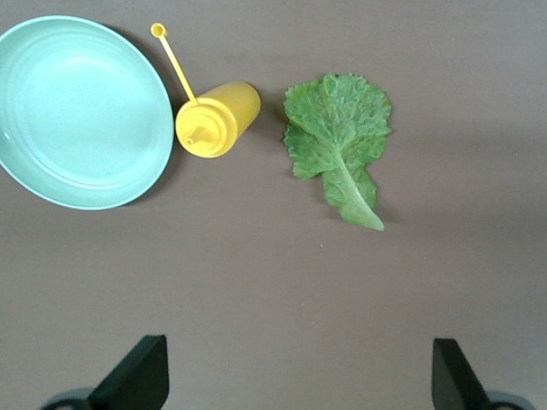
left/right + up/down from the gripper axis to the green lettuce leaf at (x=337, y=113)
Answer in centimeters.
Move 1.8 centimeters right and 9.8 centimeters up.
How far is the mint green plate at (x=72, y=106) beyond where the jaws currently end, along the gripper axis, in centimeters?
Roughly 32.7 centimeters ahead of the tips.
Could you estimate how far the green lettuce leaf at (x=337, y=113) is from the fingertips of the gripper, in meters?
About 0.335 meters.
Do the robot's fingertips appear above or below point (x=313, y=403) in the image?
The robot's fingertips appear above point (x=313, y=403) in the image.
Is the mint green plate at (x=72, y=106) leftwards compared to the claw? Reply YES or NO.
YES
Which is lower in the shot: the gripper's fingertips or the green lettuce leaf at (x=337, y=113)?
The gripper's fingertips are lower in the shot.
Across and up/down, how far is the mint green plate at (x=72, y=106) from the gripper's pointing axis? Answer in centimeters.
It's 26.3 centimeters left and 10.6 centimeters up.
